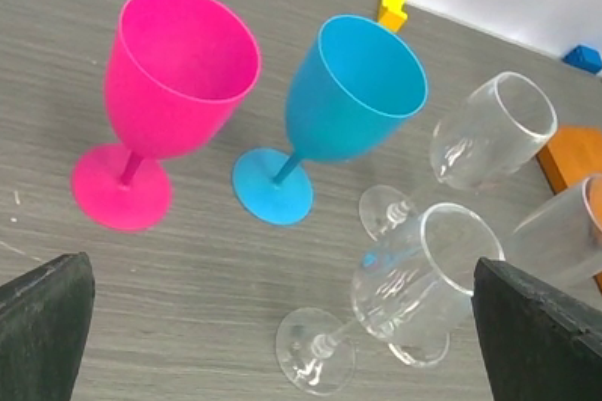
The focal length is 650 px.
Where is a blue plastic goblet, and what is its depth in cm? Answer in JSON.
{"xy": [338, 134], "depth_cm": 43.5}
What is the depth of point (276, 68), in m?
0.64
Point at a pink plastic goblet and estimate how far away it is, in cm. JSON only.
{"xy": [183, 67], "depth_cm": 42.9}
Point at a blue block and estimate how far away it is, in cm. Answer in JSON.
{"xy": [583, 56], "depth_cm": 91.6}
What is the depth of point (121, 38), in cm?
34.7
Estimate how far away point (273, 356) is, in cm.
47.7
